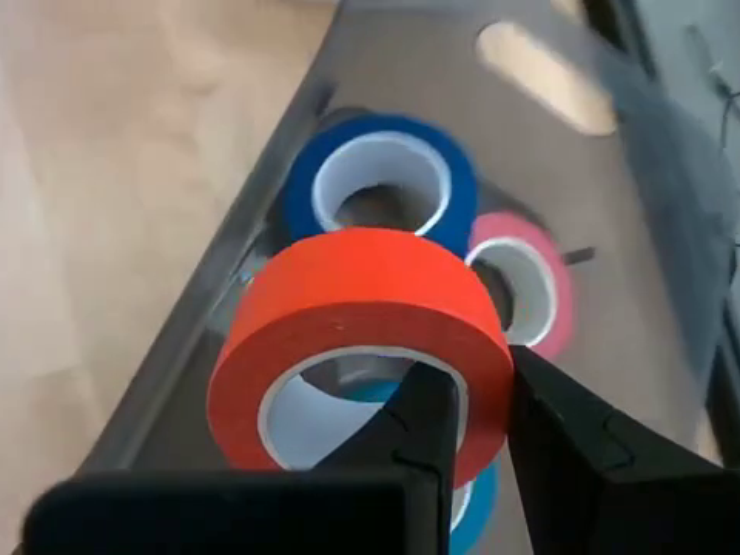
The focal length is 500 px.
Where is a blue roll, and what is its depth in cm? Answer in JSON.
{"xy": [376, 148], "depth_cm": 16.5}
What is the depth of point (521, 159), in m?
0.23
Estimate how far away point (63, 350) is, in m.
0.15
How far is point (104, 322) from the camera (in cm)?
15.3
